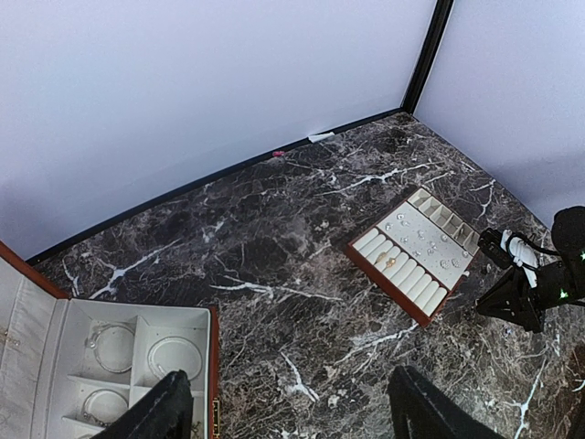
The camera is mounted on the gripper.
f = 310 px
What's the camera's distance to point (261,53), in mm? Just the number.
431

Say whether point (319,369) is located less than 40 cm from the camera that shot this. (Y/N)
Y

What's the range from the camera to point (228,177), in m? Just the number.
0.519

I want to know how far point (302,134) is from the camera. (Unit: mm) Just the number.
628

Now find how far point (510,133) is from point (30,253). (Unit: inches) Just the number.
39.3

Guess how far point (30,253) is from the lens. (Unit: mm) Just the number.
376

